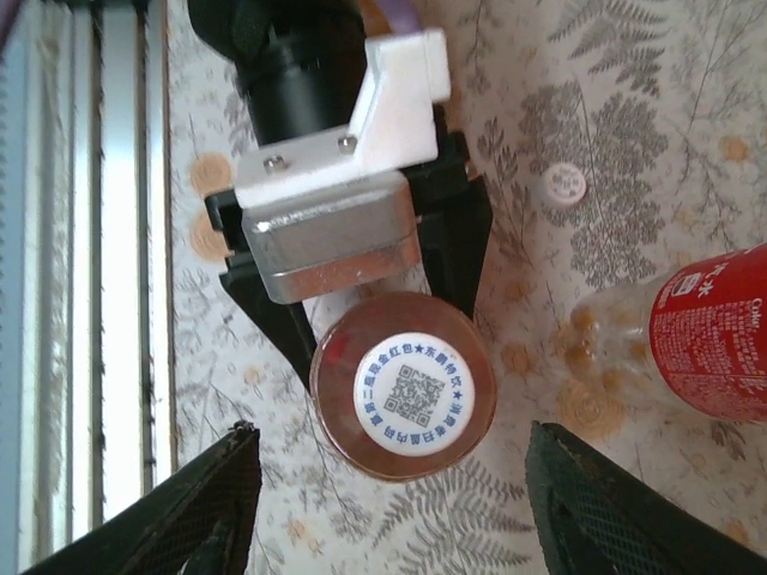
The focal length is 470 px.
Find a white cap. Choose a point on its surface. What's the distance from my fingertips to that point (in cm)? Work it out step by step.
Where the fingertips would meet: at (395, 448), depth ~ 9.6 cm
White cap: at (414, 383), depth ~ 12.9 cm
Forward = object depth - fingertip depth = 12.9 - 9.6 = 3.3 cm
Right of the fingertips ~ 0.6 cm
Down from the fingertips ~ -0.7 cm
Total distance = sqrt(forward**2 + right**2 + down**2) = sqrt(3.3**2 + 0.6**2 + (-0.7)**2) = 3.4 cm
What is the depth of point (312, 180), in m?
0.112
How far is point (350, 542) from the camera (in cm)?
28.1
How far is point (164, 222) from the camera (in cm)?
30.3
